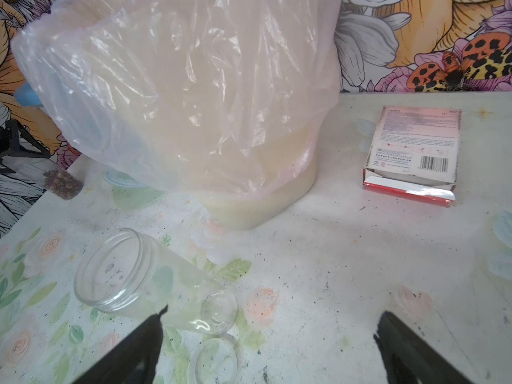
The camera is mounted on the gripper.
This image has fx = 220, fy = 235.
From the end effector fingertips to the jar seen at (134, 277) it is 3.9 inches.
